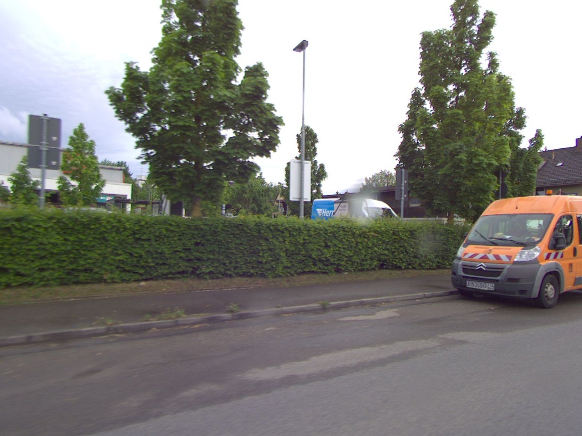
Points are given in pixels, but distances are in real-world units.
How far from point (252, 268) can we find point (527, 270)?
6.26 metres

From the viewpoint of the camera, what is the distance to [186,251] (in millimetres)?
9237

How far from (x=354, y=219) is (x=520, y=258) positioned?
4896mm

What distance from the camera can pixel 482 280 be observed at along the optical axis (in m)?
8.75

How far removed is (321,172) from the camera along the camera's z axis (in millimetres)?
34308

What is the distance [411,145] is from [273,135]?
767 cm

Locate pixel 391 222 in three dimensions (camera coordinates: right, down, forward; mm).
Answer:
(3205, 143, 12673)

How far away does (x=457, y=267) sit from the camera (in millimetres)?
9338

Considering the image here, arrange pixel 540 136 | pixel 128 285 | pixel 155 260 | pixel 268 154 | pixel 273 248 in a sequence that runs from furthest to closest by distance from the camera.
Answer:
1. pixel 540 136
2. pixel 273 248
3. pixel 268 154
4. pixel 155 260
5. pixel 128 285

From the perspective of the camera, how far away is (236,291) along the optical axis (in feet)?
32.9

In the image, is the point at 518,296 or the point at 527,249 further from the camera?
the point at 518,296

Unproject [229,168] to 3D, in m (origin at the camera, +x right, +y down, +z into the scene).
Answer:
(-1.41, -1.08, 8.82)

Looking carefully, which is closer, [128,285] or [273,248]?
[128,285]

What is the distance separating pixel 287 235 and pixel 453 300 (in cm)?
435

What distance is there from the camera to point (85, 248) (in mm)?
8076

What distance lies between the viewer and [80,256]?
8.03 m

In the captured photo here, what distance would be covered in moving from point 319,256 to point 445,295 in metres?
3.49

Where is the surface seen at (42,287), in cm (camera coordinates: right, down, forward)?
(-494, 132, 753)

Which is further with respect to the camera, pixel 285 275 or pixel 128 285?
pixel 285 275

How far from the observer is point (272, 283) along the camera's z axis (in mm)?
9922

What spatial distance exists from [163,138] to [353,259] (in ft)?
21.2

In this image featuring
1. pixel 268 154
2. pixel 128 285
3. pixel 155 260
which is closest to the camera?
pixel 128 285

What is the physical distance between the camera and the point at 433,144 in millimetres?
14195
